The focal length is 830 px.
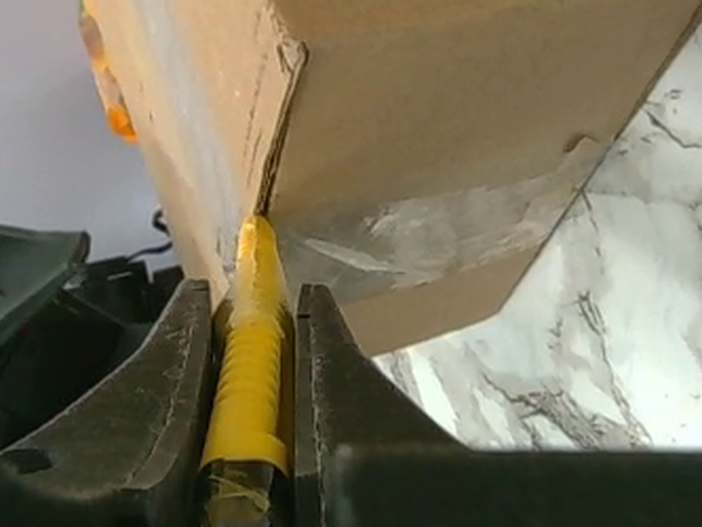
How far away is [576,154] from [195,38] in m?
0.104

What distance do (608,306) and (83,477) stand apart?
205mm

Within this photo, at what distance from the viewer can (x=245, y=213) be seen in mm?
192

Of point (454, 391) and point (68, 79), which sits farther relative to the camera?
point (68, 79)

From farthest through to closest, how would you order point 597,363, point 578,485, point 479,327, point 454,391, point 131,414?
1. point 454,391
2. point 479,327
3. point 597,363
4. point 131,414
5. point 578,485

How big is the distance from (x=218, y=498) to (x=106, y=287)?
0.508m

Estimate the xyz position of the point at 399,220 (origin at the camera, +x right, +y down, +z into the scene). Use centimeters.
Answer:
(1.2, -1.1, 21.1)

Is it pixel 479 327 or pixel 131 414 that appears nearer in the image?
pixel 131 414

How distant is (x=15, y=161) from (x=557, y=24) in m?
0.749

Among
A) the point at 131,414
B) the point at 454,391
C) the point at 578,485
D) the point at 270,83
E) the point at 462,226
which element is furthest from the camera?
the point at 454,391

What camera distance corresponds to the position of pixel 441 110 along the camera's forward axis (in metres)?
0.176

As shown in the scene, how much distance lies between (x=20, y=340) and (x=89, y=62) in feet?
1.802

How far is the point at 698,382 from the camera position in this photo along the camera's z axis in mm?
225

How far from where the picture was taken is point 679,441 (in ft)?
0.779

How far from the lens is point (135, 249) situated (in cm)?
91.8

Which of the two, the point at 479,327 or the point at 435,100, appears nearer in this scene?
the point at 435,100

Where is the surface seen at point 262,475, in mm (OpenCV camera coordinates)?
(-9, 22, 89)

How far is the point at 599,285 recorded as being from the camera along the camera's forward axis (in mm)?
252

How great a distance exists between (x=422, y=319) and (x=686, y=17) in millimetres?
129

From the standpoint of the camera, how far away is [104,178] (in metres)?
0.862

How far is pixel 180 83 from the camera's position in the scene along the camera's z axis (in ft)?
0.744

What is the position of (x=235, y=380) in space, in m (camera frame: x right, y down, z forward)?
(-0.015, 0.015, 0.107)

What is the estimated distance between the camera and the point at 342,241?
20.7 cm
